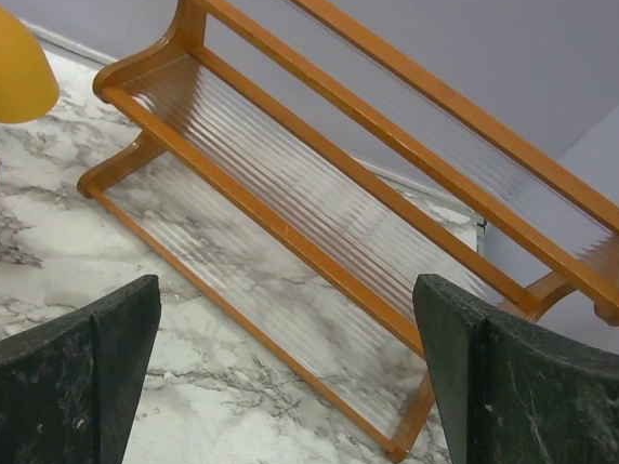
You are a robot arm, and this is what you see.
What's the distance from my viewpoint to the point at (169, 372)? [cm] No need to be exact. approx. 46 centimeters
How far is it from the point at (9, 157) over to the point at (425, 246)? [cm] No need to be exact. approx. 57 centimeters
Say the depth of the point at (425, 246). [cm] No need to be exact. approx. 63 centimeters
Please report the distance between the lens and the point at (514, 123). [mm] approx. 614 millimeters
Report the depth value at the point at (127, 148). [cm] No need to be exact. approx. 54 centimeters
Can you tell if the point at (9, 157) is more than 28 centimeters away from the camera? yes
